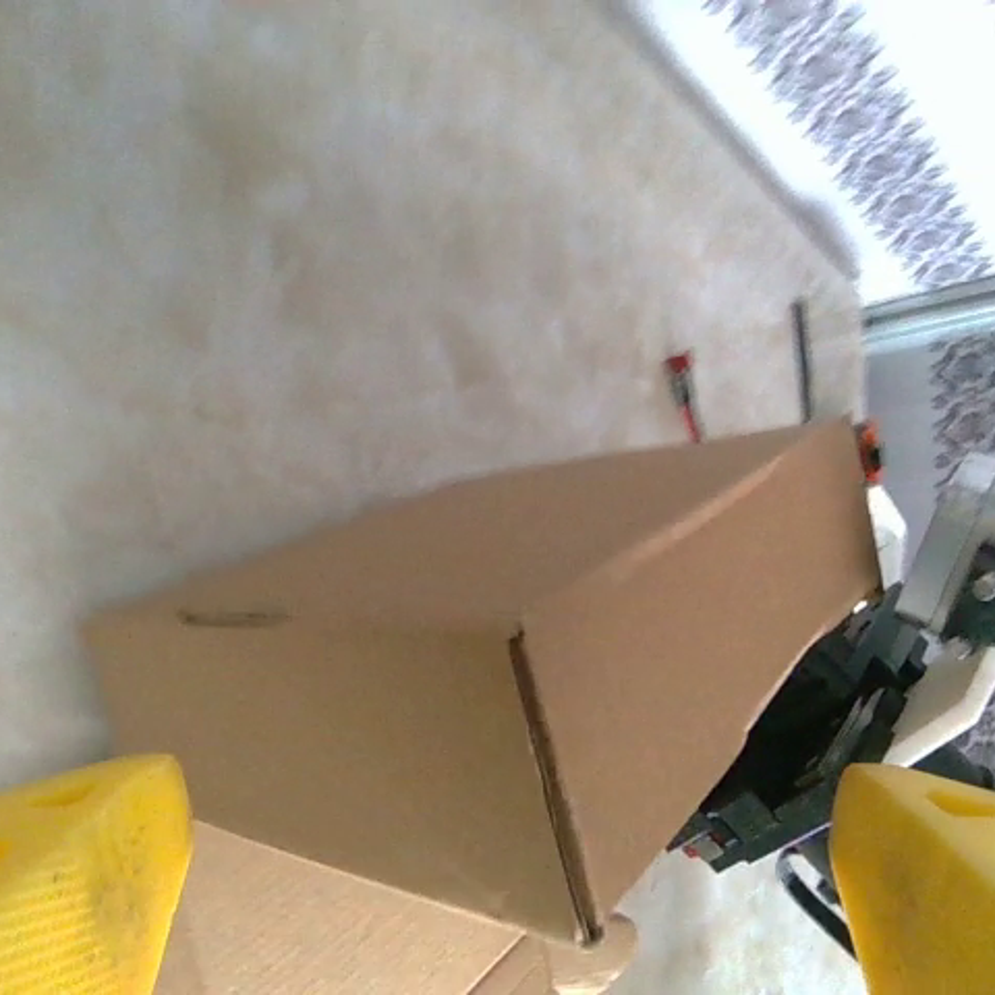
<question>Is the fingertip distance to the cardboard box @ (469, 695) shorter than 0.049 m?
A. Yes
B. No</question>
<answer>A</answer>
